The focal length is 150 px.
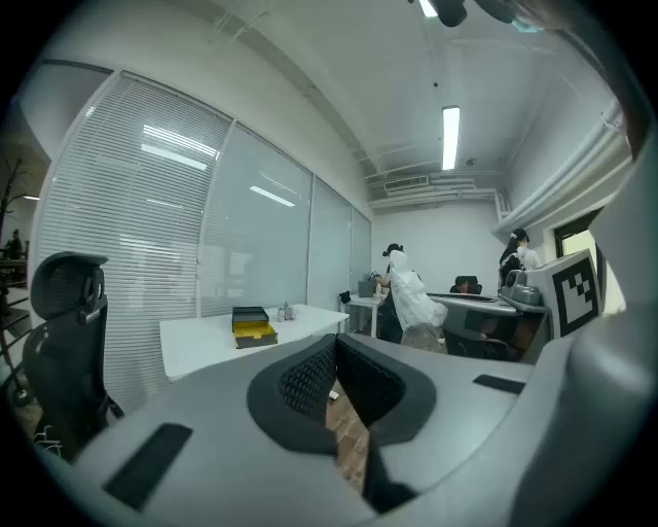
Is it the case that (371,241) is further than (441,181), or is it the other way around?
(371,241)

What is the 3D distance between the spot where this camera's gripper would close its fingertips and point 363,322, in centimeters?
294.3

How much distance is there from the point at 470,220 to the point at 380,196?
198.4 centimetres

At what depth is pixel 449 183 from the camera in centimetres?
229.5

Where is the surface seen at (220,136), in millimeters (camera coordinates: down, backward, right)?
(-953, -833, -837)

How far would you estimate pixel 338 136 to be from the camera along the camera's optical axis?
222.0 cm

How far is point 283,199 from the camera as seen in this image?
1.381 meters

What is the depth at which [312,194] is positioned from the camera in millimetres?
1714

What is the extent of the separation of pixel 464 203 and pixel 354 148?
2483mm

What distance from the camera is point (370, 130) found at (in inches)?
75.53

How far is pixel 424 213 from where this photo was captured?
2.929m

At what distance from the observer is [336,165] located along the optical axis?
7.051 ft

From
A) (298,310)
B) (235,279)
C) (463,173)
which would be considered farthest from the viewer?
(463,173)

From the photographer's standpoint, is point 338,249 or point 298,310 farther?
point 338,249

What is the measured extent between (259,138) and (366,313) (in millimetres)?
3064

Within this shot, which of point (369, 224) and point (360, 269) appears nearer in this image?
point (360, 269)

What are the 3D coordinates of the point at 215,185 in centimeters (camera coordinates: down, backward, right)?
(-53.1, -87.1, -80.5)

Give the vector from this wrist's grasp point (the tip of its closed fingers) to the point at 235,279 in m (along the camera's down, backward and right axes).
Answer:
(0.075, -0.916, -0.701)

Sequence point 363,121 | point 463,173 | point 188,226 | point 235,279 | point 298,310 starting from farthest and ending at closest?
point 463,173 > point 363,121 > point 298,310 > point 235,279 > point 188,226

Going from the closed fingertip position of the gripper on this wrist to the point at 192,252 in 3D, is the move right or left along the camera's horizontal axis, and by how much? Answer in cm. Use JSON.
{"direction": "left", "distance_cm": 87.3}

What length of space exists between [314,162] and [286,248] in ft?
3.855

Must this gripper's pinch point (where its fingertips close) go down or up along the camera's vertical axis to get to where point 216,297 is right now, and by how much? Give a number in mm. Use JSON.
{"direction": "down", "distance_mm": 192}

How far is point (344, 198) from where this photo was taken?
2.326 meters

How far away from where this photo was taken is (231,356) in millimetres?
482

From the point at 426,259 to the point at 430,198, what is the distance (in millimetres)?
1211

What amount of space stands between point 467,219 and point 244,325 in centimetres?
381.9

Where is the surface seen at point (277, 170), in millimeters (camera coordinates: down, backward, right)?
(-872, -1308, -512)
